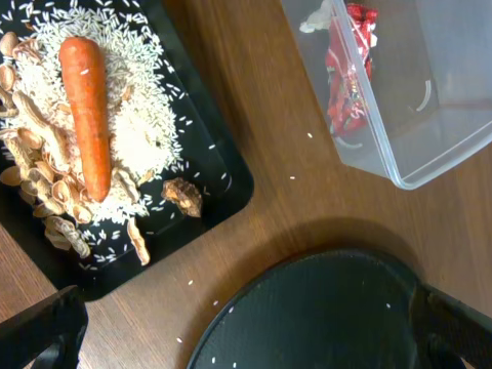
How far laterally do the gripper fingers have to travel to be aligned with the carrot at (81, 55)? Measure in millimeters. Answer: Maybe 127 mm to the left.
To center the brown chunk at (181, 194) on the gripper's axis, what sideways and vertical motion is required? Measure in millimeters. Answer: Shift 62 mm to the left and 70 mm down.
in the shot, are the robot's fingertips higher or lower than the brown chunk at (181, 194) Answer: The robot's fingertips are lower in the shot.
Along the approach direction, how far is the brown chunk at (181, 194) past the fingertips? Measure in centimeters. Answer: Looks like 20.0 cm.
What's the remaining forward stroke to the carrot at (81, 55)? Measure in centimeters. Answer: 19.5 cm ahead.
